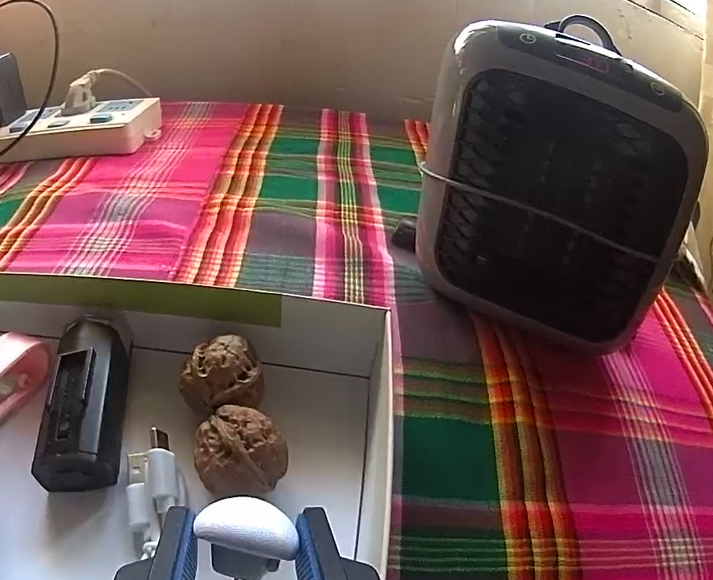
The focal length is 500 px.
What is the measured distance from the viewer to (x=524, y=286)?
0.680 feet

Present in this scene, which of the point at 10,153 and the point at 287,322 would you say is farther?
the point at 10,153

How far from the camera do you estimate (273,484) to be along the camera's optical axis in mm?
134

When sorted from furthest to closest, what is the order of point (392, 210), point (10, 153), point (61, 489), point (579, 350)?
point (10, 153), point (392, 210), point (579, 350), point (61, 489)

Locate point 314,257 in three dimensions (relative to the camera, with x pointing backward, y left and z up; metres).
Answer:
(-0.251, 0.021, 0.017)

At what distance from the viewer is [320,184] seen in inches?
12.72

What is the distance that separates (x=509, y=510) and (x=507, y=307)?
0.091m

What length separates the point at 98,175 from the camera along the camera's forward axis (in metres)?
0.311

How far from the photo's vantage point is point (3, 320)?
0.575 feet

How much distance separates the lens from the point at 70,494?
0.130 meters

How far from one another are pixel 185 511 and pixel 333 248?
6.78 inches

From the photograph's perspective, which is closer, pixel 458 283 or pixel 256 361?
pixel 256 361

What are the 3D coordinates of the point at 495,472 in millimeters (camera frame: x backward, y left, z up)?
(-166, -52, -62)

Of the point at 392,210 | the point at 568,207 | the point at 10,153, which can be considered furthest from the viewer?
the point at 10,153

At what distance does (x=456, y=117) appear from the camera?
187 mm

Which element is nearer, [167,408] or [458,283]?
[167,408]

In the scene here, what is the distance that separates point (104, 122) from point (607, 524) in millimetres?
400

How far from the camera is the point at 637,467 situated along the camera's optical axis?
0.179m

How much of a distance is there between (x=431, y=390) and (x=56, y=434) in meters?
0.138

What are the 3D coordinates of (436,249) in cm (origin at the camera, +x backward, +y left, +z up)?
(-21.8, -3.6, 1.9)

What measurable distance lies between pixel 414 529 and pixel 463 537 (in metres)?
0.017

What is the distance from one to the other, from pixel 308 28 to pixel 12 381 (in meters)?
0.454

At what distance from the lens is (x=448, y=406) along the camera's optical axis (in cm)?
18.7
